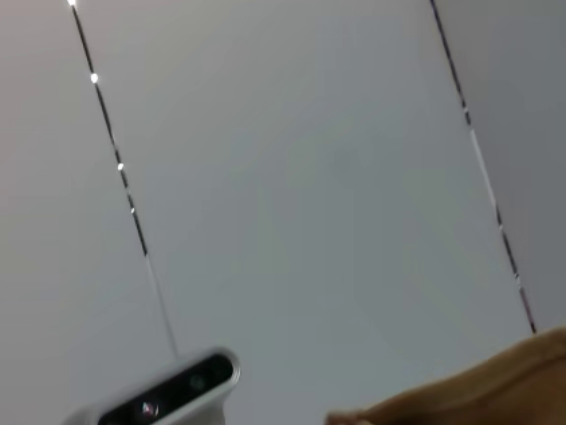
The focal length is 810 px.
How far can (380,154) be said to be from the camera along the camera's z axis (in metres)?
0.94

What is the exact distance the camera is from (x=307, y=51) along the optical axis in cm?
93.1

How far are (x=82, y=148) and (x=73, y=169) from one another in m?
0.02

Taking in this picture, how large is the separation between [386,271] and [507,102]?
23.0 centimetres

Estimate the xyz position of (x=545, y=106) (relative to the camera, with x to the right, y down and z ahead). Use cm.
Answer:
(27.3, -11.0, 84.4)

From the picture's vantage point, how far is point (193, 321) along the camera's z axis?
2.812 ft

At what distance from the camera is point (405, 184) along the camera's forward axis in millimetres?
937

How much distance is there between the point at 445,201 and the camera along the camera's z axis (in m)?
0.94

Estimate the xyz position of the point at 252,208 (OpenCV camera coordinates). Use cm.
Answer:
(-3.3, -0.4, 88.9)

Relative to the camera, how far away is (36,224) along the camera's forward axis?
0.83 meters

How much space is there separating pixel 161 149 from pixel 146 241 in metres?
0.10

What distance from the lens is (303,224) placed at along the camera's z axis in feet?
2.96

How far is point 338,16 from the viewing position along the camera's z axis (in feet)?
3.10

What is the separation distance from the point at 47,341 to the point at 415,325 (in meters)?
0.40

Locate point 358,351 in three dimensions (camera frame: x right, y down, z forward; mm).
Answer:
(84, 156, 896)

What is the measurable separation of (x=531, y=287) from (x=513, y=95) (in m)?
0.22

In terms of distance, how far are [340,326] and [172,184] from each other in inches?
9.44

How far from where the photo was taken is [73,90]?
86.2 cm
